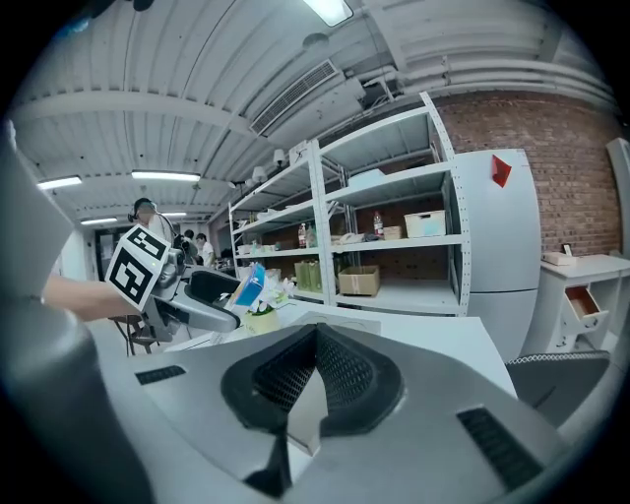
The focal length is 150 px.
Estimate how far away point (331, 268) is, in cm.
119.6
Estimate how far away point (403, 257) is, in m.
1.399
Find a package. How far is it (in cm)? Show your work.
Location: (361, 281)
Edges: (339, 280), (379, 280)
Size in the image = 379 - 339 = 40 px
Real size ≈ 29.9 cm
Depth = focal length * real size / size in the image = 150 * 29.9 / 40 = 112.1 cm
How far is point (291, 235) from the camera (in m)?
2.370
